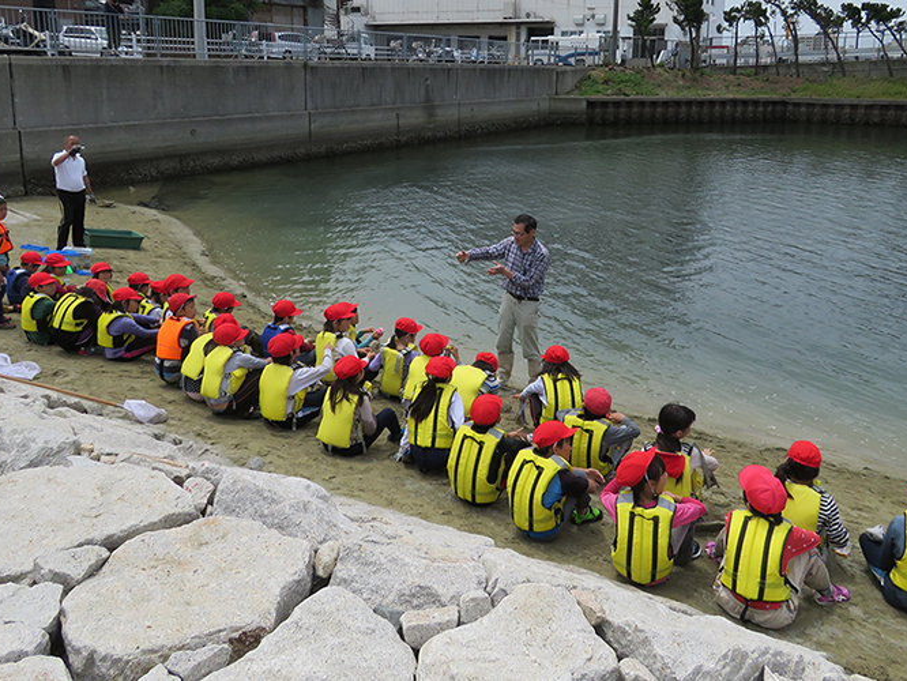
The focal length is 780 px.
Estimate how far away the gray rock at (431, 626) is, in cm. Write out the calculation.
Edges: (400, 629), (458, 621)
Physical size ≈ 29.0 cm
Apparent size = √((458 − 400)² + (629 − 621)²) = 59 px
Depth = focal length × physical size / apparent size = 780 × 29.0 / 59 = 383.4 cm
